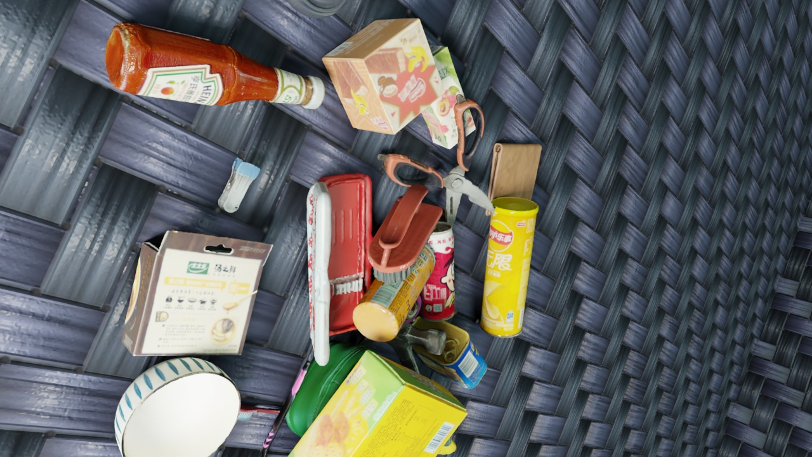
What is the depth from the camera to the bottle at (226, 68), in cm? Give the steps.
Edge pixels: (105, 51), (324, 98)
Physical span across the view ≈ 21.2 cm
Apparent span = √((324 − 105)² + (98 − 51)²) = 224 px
Focal length ≈ 580 px
Depth = focal length × physical span ÷ apparent span = 580 × 21.2 ÷ 224 = 54.9 cm
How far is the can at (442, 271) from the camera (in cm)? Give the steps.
Edge pixels: (440, 222), (437, 320)
Physical span across the view ≈ 13.8 cm
Apparent span = √((440 − 437)² + (320 − 222)²) = 98 px
Depth = focal length × physical span ÷ apparent span = 580 × 13.8 ÷ 98 = 81.7 cm
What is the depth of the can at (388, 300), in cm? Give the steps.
Edge pixels: (427, 243), (369, 338)
Physical span across the view ≈ 13.9 cm
Apparent span = √((427 − 369)² + (338 − 243)²) = 111 px
Depth = focal length × physical span ÷ apparent span = 580 × 13.9 ÷ 111 = 72.6 cm
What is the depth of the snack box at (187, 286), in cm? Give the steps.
Edge pixels: (125, 346), (271, 245)
Physical span across the view ≈ 17.8 cm
Apparent span = √((271 − 125)² + (346 − 245)²) = 178 px
Depth = focal length × physical span ÷ apparent span = 580 × 17.8 ÷ 178 = 58.0 cm
